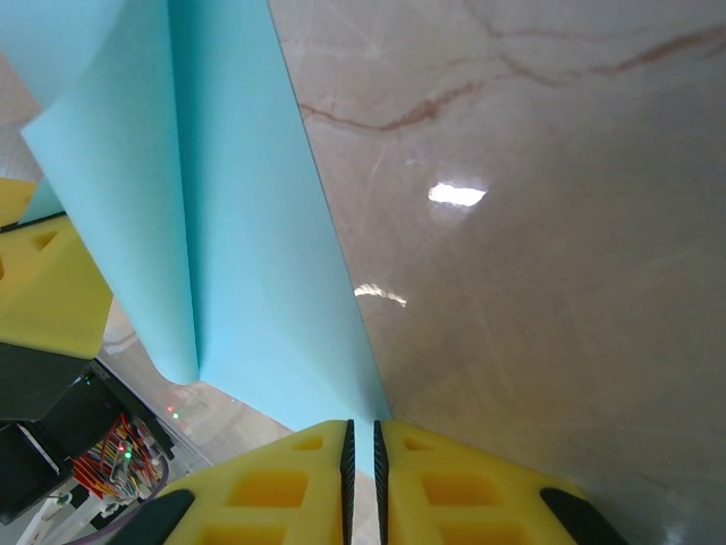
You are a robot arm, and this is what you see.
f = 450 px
point x=183, y=40 distance to camera: 6.3cm
distance between point x=183, y=40 and point x=98, y=142: 2.1cm
point x=266, y=320 / point x=328, y=100 distance: 5.8cm
camera range to point x=98, y=142: 6.9cm
